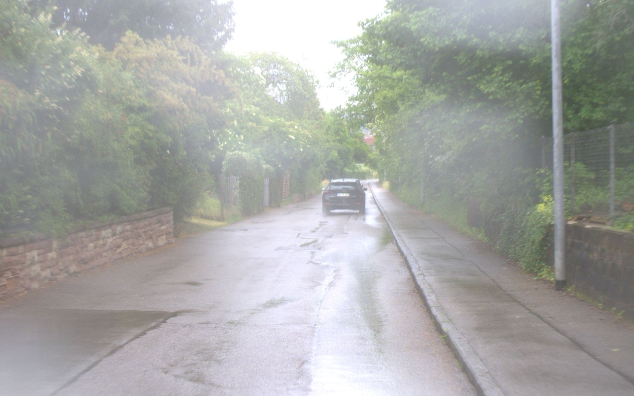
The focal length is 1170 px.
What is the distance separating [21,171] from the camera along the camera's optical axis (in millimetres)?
14665

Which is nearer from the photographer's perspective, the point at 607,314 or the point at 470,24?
the point at 607,314

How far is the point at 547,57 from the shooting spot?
679 inches

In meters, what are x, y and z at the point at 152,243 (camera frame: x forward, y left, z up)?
(22.77, 3.19, -0.88)

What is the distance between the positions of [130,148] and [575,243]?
8.39 meters

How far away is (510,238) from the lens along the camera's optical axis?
21342 millimetres

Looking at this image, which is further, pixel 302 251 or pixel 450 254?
pixel 302 251

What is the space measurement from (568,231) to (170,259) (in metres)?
9.94

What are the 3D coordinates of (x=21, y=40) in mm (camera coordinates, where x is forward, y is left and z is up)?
(15012, 3771, 1991)

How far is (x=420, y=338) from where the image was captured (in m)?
11.5

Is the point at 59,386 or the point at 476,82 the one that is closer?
the point at 59,386

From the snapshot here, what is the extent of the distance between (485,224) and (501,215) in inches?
185

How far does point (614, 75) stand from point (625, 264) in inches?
343

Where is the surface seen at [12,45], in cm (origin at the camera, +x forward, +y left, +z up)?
(1527, 395, 197)

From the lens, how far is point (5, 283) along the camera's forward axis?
552 inches

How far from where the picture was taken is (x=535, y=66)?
57.6 feet

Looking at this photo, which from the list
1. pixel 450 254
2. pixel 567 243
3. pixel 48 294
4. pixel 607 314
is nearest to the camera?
pixel 607 314

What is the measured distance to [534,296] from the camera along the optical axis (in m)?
14.2

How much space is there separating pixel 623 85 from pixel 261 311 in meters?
7.29

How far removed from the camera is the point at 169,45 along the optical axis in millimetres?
23487

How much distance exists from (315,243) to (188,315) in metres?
14.2

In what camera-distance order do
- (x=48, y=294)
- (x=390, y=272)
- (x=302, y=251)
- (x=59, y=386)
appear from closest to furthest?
(x=59, y=386) → (x=48, y=294) → (x=390, y=272) → (x=302, y=251)

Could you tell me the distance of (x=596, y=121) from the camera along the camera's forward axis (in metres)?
17.2
